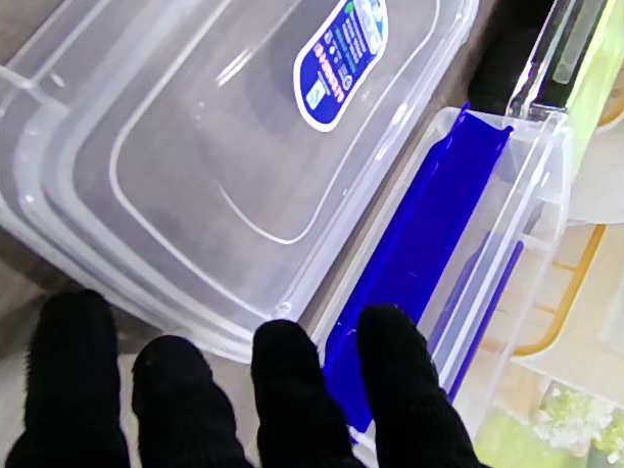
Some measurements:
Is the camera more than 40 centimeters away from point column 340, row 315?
No.

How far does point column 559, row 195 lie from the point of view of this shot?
34.1 centimeters.

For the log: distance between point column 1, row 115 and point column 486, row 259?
19.5 centimeters.

